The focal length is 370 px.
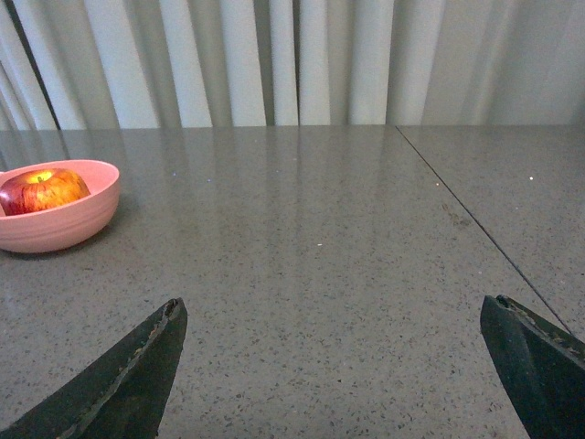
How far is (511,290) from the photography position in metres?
0.292

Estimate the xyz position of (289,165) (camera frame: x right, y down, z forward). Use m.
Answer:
(-0.005, -0.084, 0.529)

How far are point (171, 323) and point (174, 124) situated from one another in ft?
2.384

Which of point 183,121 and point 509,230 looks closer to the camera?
point 509,230

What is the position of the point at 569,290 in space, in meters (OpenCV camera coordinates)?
(0.225, 0.054, 0.293)

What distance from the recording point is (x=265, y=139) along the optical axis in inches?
24.87

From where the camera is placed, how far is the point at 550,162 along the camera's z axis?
53.4cm

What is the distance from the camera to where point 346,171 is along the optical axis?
50.9cm

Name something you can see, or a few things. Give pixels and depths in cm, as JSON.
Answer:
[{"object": "bowl", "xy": [56, 224], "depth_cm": 30.1}]

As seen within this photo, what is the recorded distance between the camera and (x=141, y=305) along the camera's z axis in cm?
27.9

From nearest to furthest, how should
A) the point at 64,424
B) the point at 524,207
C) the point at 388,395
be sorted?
the point at 64,424
the point at 388,395
the point at 524,207

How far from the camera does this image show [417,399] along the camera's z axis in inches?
8.31

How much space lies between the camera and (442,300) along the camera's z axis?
283 millimetres

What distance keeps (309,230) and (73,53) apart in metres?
0.616

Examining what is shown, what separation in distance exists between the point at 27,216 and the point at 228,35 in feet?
1.642

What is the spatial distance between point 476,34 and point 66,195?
71.5 centimetres

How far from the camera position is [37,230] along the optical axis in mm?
296

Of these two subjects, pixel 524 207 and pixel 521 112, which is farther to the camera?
pixel 521 112
